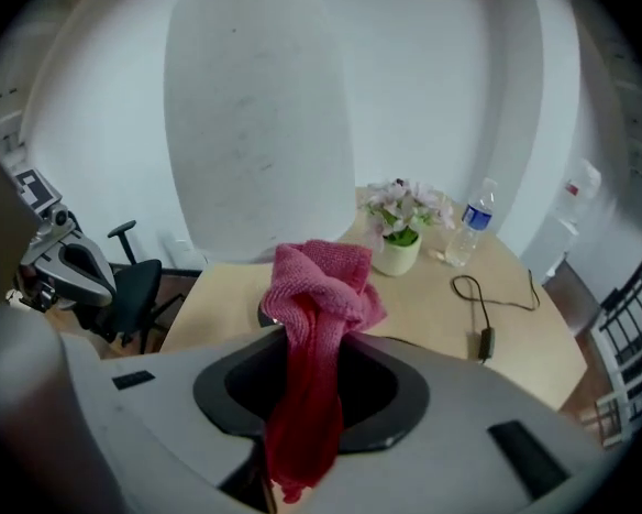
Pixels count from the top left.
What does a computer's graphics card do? It processes and produces the images shown on the screen.
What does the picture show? A gripper holds a pink cloth in front of a light wooden table with a potted flower plant, a plastic bottle and a black cable, in a white-walled room.
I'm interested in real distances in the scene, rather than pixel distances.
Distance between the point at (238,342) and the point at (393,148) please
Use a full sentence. Measured in 3D, the distance from the point at (238,342) to the point at (393,148) is 90 centimetres.
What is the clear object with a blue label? It is a plastic bottle.
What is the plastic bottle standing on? The plastic bottle is standing on the light wooden table.
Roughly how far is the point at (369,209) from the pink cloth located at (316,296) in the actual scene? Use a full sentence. The actual distance between the point at (369,209) and the pink cloth located at (316,296) is close to 27 centimetres.
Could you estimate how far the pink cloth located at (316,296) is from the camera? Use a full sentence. The pink cloth located at (316,296) is at a depth of 9 centimetres.
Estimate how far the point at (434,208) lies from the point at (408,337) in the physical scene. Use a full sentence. Between the point at (408,337) and the point at (434,208), the distance is 23 centimetres.
